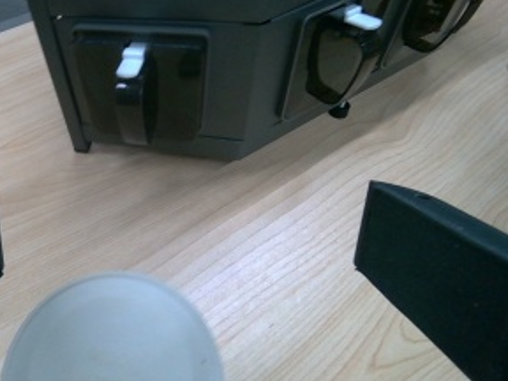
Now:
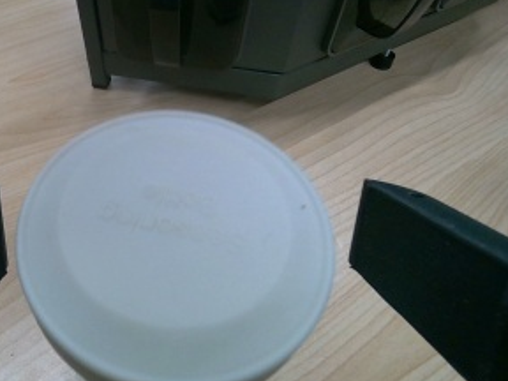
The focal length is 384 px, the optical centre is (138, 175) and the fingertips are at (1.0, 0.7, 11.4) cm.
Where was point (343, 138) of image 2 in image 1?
[302, 191]
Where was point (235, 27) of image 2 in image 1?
[196, 105]
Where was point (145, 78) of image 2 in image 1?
[121, 143]
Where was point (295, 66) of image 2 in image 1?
[253, 132]
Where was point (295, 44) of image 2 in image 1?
[250, 117]
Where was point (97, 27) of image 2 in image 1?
[74, 104]
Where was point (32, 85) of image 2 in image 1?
[19, 152]
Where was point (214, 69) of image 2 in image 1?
[180, 139]
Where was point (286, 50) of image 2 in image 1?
[243, 122]
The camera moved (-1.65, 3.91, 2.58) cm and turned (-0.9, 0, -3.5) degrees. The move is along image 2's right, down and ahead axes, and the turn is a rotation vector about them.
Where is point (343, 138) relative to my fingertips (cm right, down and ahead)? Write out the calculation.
Match in image 1: (302, 191)
Lens distortion: small
With the camera's turn undone = (302, 191) rotated by (0.9, 0, 3.5) degrees = (301, 195)
Parallax in y = 195 − 138 = 57 px
Pixels from centre = 195 − 175 = 20 px
Depth = (focal length × move down − pixels from centre × move ahead) / parallax = (384 × 3.91 − 20 × 2.58) / 57 = (1501.44 − 51.6) / 57 = 1449.84 / 57 = 25.4 cm
Right of the camera = (x − centre x) × depth / focal length = (343 − 138) × 25.4 / 384 = 13.6 cm
Down from the camera = (y − centre y) × depth / focal length = (138 − 175) × 25.4 / 384 = -2.4 cm
Offset = (right, down, depth) − fingertips = (13.6, -2.4, 25.4) − (1.0, 0.7, 11.4) = (12.6, -3.1, 14.0) cm
Is that point where the fingertips would close? no
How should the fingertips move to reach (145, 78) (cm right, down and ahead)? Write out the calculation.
Match in image 1: (121, 143)
Lens distortion: small
With the camera's turn undone = (121, 143) rotated by (0.9, 0, 3.5) degrees = (123, 136)
Parallax in y = 136 − 78 = 58 px
Pixels from centre = 136 − 175 = -39 px
Depth = (focal length × move down − pixels from centre × move ahead) / parallax = (384 × 3.91 − (-39) × 2.58) / 58 = (1501.44 − (-100.62)) / 58 = 1602.06 / 58 = 27.6 cm
Right of the camera = (x − centre x) × depth / focal length = (145 − 138) × 27.6 / 384 = 0.5 cm
Down from the camera = (y − centre y) × depth / focal length = (78 − 175) × 27.6 / 384 = -7.0 cm
Offset = (right, down, depth) − fingertips = (0.5, -7.0, 27.6) − (1.0, 0.7, 11.4) = (-0.5, -7.7, 16.2) cm
Is that point where the fingertips would close? no
